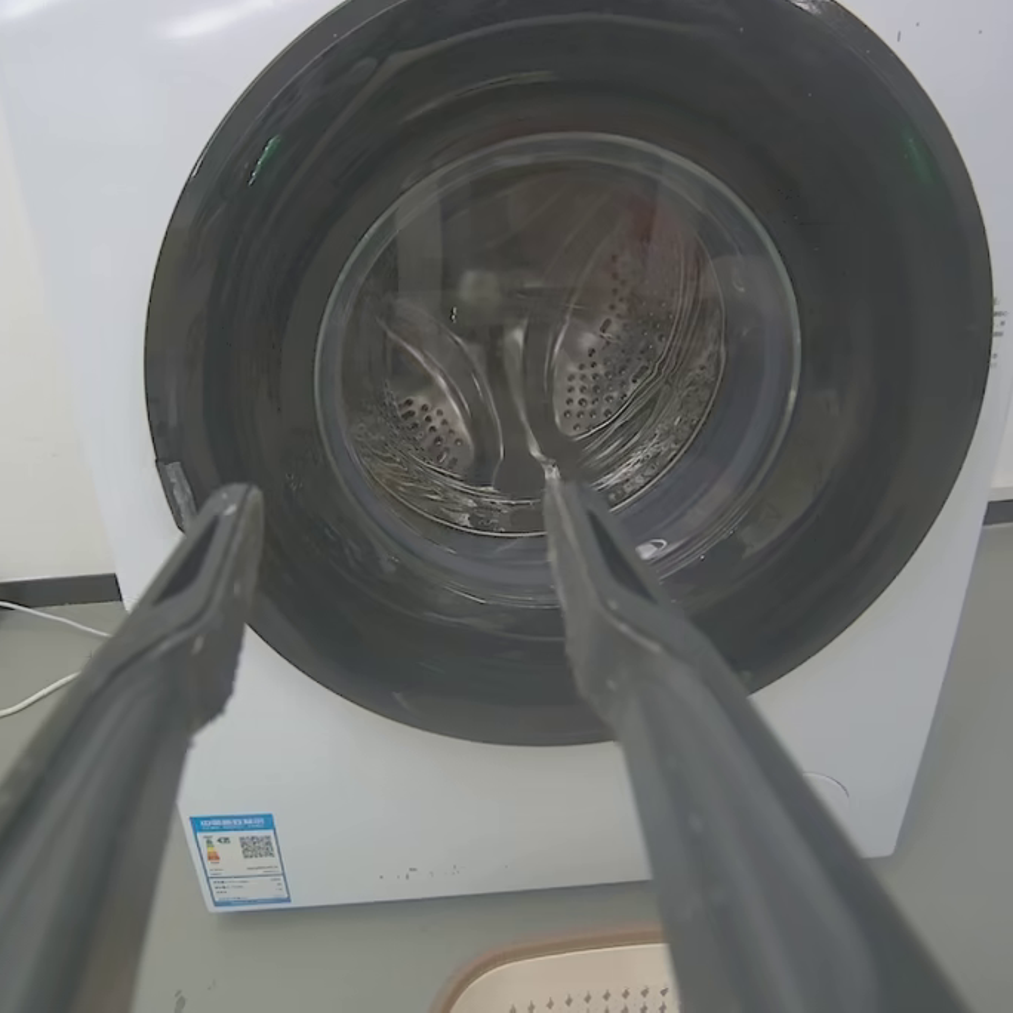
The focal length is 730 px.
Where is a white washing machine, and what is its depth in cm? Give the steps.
Position in the image: (492, 203)
Endpoints: (83, 428), (998, 428)
Apparent size = 998 - 83 = 915 px
Physical size ~ 59.6 cm
Distance from the camera = focal length * physical size / apparent size = 730 * 59.6 / 915 = 47.5 cm
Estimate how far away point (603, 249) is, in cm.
45.8
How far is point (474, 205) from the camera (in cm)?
43.6
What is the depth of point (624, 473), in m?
0.536
